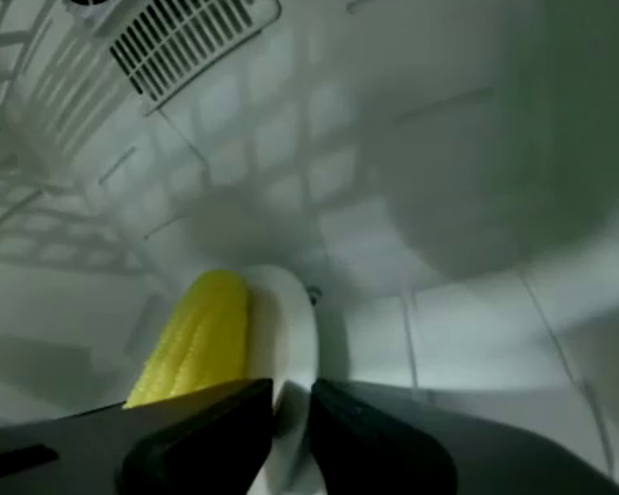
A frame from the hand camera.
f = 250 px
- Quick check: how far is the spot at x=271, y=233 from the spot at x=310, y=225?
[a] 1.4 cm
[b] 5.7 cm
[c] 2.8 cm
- c
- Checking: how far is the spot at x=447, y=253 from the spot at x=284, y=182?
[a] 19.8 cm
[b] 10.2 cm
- b
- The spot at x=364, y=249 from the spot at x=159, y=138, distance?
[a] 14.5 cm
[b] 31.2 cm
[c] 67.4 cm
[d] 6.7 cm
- a
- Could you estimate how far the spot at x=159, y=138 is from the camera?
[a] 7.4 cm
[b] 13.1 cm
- b
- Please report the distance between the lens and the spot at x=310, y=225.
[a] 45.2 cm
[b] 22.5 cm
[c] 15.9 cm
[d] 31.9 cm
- c
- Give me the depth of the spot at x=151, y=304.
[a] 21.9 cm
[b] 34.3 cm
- a
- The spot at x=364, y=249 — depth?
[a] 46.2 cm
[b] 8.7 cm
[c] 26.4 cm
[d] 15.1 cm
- d
